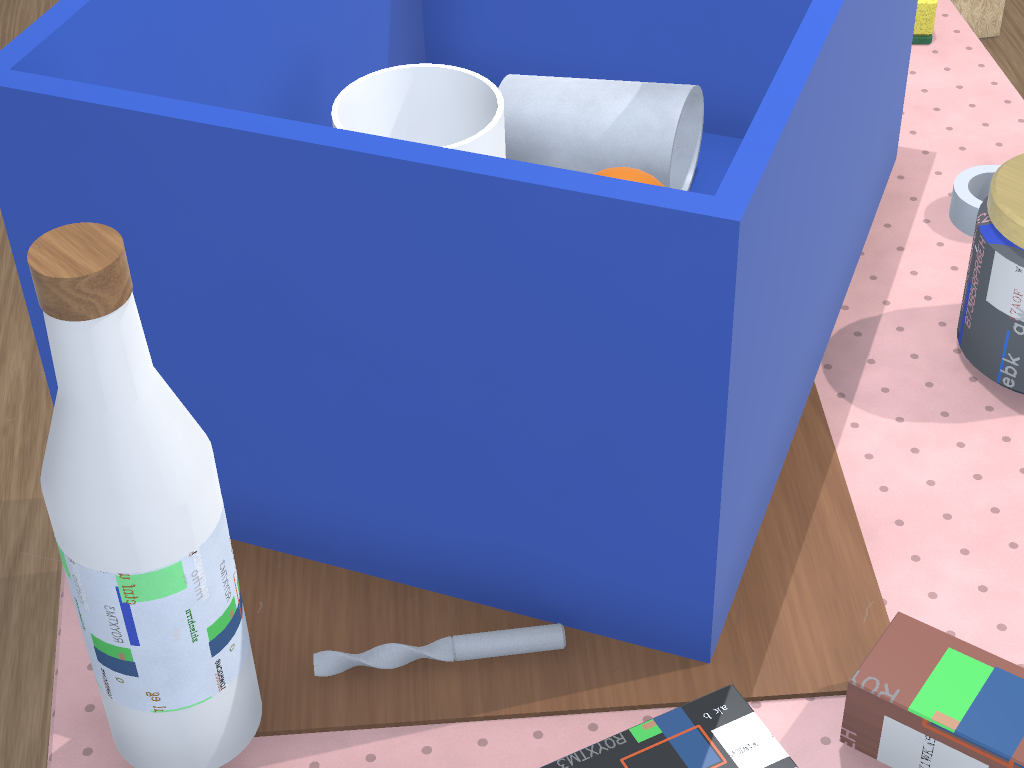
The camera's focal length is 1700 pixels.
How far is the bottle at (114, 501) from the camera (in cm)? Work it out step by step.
True size ~ 5.8 cm
Edge pixels: (49, 514), (218, 481)
Apparent size = sqrt((218 - 49)**2 + (514 - 481)**2) = 172 px
Distance from the camera = focal length * true size / apparent size = 1700 * 5.8 / 172 = 57.3 cm
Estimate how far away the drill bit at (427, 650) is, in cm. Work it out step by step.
True size ~ 10.3 cm
Edge pixels: (314, 664), (564, 635)
Apparent size = sqrt((564 - 314)**2 + (664 - 635)**2) = 252 px
Distance from the camera = focal length * true size / apparent size = 1700 * 10.3 / 252 = 69.5 cm
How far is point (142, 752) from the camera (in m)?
0.66
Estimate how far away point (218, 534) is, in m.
0.61
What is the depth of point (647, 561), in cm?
67.4
